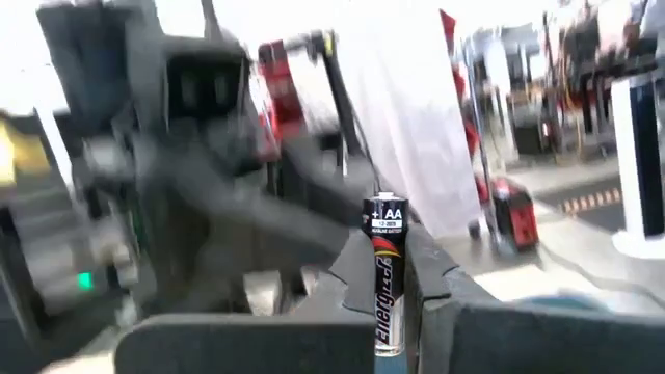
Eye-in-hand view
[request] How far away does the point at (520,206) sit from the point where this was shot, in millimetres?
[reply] 2055 millimetres.
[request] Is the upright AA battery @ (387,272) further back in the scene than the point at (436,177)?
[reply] Nope.
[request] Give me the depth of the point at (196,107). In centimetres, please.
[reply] 17.1 centimetres.
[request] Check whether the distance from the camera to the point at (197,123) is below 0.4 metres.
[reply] Yep.
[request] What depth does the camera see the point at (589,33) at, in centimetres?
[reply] 350.3 centimetres.
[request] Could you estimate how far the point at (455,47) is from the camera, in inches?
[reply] 74.2 inches.
